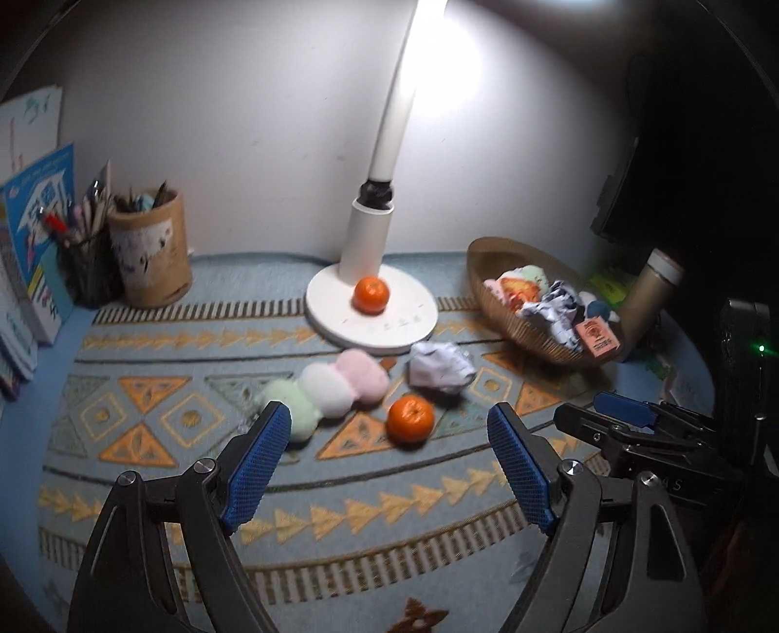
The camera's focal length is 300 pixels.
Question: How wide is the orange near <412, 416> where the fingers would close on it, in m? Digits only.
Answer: 0.037

